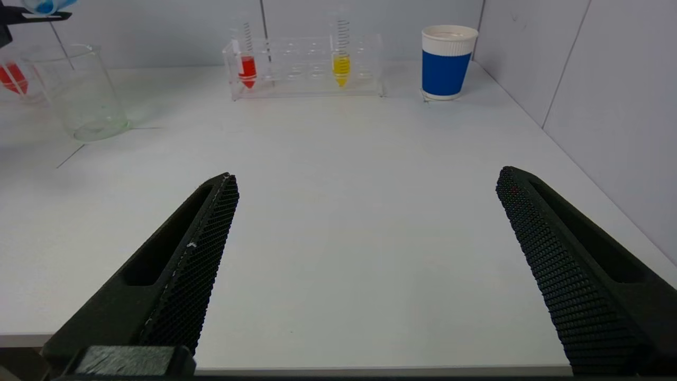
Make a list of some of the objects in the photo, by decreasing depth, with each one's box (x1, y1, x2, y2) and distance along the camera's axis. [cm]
clear test tube rack: [223, 34, 385, 101], 61.8 cm
tube with red liquid: [239, 20, 257, 88], 52.6 cm
tube with yellow liquid: [331, 5, 351, 88], 49.3 cm
blue paper cup: [422, 25, 478, 100], 45.6 cm
clear glass beaker: [22, 44, 130, 142], 39.5 cm

